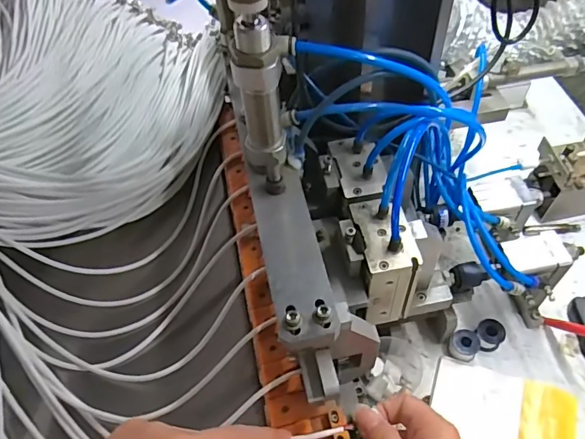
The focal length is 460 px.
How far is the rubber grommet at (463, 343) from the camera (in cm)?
50.2
